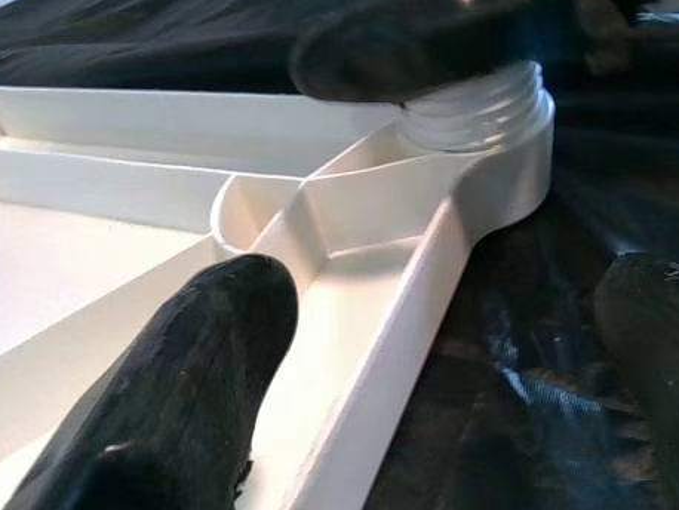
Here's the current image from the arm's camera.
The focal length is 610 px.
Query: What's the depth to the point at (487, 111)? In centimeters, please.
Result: roughly 18.2 cm
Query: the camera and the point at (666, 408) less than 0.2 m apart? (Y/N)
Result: Y
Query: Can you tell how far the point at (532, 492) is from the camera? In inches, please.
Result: roughly 5.7 in
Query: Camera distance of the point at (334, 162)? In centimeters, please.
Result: roughly 20.3 cm
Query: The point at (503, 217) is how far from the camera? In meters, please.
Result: roughly 0.206 m
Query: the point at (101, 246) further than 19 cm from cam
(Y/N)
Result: Y
